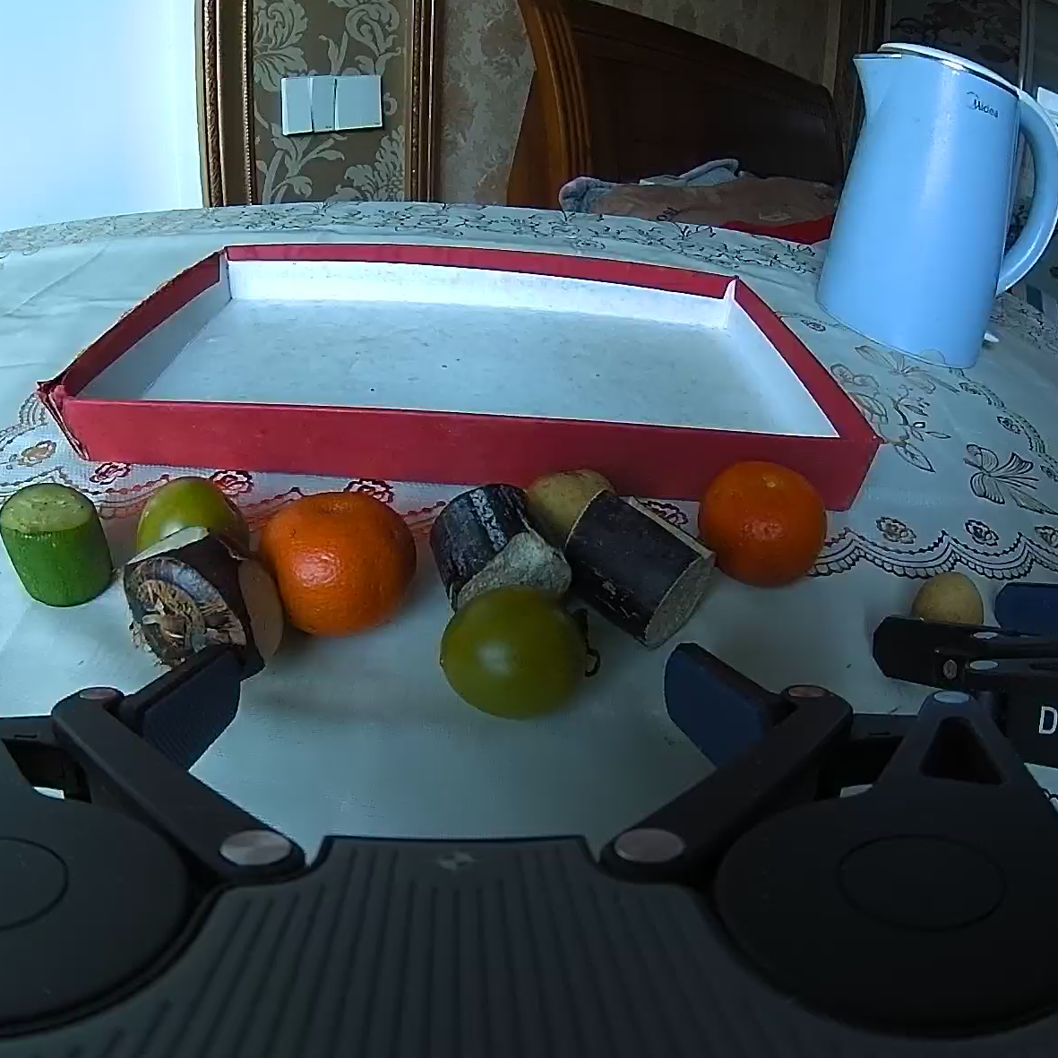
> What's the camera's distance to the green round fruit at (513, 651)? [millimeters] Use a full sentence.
The green round fruit at (513, 651) is at a depth of 151 mm.
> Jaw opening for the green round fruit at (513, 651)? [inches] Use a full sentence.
From the image, the width of the green round fruit at (513, 651) is estimated at 1.3 in.
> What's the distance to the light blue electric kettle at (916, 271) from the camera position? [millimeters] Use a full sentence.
In camera coordinates, the light blue electric kettle at (916, 271) has a depth of 379 mm.
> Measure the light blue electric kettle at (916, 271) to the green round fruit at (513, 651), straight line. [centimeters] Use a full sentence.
The distance of the light blue electric kettle at (916, 271) from the green round fruit at (513, 651) is about 43.6 cm.
